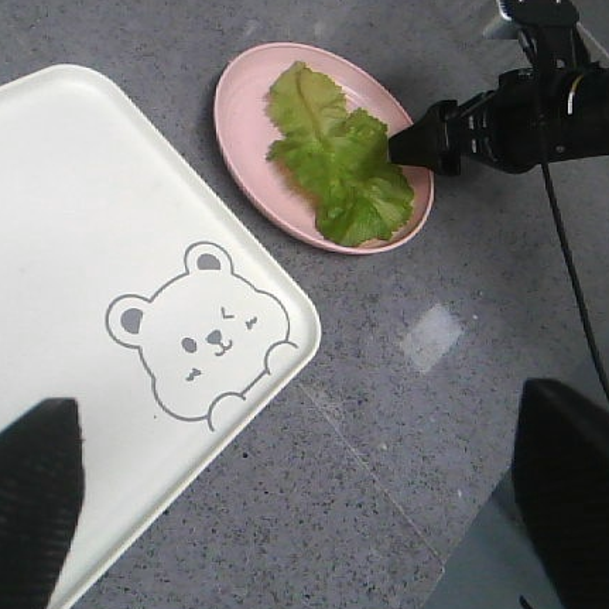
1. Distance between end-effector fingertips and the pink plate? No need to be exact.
The gap is 44 centimeters.
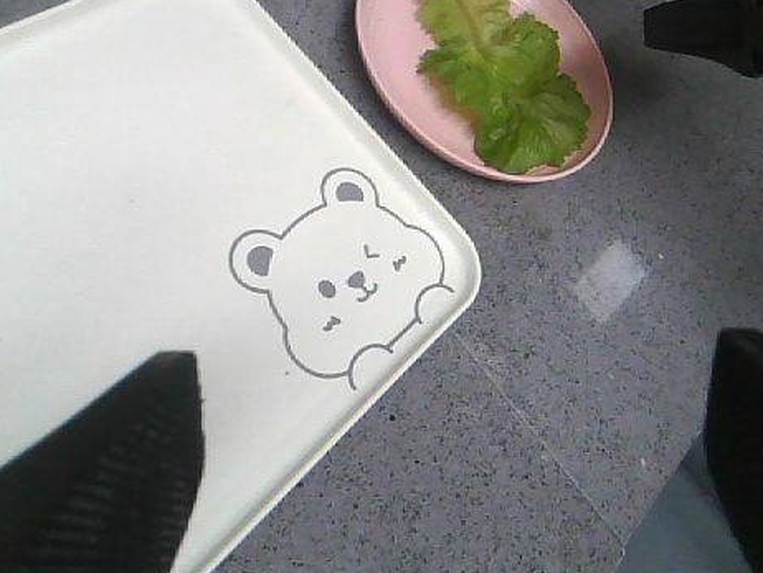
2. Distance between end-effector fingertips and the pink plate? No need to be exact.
The gap is 44 centimeters.
